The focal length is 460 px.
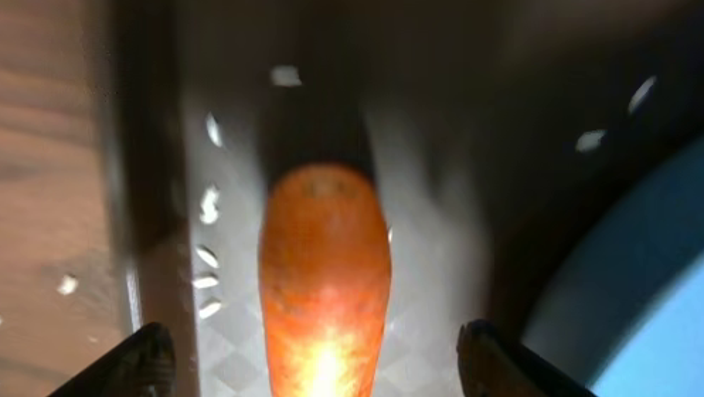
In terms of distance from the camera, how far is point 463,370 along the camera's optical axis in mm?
95

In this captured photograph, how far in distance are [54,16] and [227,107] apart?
4.1cm

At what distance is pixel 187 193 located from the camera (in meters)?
0.110

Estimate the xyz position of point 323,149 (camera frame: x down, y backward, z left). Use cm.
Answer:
(-1.2, -11.0, 0.7)

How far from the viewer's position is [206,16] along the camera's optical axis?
3.73 inches

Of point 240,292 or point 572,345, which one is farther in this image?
point 240,292

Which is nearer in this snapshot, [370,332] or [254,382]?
[370,332]

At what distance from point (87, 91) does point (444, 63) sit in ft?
0.268

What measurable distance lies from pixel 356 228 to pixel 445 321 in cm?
5.4

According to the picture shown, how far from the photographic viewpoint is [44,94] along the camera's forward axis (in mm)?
99

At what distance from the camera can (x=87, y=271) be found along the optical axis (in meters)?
0.118

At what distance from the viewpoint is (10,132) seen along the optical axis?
0.101 m

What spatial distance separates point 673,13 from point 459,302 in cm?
8.6

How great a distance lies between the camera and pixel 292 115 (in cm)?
10.6

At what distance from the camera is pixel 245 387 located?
5.37 inches

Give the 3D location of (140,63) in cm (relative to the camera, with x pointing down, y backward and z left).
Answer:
(-3.0, -9.7, 4.7)

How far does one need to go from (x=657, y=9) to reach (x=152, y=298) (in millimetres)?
141

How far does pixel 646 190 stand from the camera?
0.366 ft

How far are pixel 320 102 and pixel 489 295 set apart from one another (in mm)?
72

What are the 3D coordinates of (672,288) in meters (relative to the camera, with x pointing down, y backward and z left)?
(0.016, -0.087, -0.057)

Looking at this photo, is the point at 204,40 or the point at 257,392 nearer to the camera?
the point at 204,40
